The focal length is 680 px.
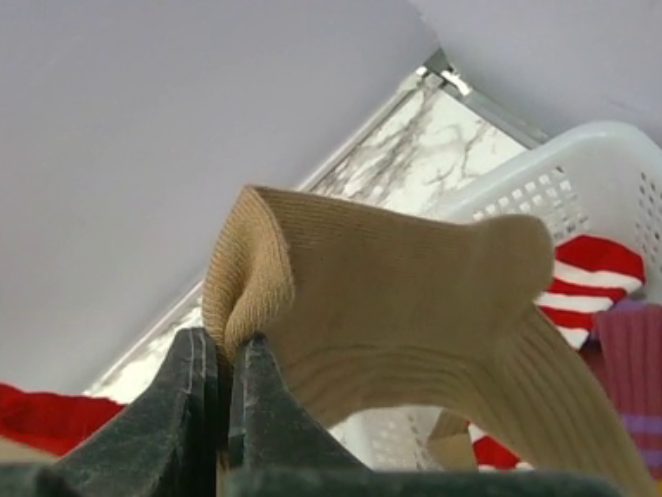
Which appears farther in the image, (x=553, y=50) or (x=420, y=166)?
(x=420, y=166)

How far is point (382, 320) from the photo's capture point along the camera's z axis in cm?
18.0

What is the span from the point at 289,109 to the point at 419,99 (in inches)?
5.51

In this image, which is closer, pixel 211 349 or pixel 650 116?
pixel 211 349

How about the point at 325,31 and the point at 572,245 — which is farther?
the point at 325,31

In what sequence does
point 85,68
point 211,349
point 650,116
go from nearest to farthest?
point 211,349
point 650,116
point 85,68

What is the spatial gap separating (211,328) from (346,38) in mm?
603

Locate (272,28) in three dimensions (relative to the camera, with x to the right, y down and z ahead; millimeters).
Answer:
(-57, -210, 646)

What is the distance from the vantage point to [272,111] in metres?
0.700

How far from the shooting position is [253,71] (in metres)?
0.662

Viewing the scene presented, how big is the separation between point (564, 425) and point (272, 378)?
0.148m

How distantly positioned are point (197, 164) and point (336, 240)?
1.815 feet

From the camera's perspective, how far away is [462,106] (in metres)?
0.700

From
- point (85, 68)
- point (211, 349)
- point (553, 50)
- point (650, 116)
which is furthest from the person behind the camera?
point (85, 68)

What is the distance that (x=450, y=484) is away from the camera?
1.29 inches

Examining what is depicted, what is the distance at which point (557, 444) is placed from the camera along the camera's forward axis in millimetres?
227

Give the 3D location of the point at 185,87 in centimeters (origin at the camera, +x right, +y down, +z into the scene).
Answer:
(-13.8, -15.4, 63.5)

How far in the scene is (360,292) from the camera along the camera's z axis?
0.557 ft

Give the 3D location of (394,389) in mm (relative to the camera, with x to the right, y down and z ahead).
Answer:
(18, 40, 194)

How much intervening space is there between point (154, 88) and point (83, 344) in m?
0.311

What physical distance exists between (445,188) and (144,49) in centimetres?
30.7

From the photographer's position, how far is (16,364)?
0.717 meters

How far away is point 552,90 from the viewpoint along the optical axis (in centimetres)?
59.2
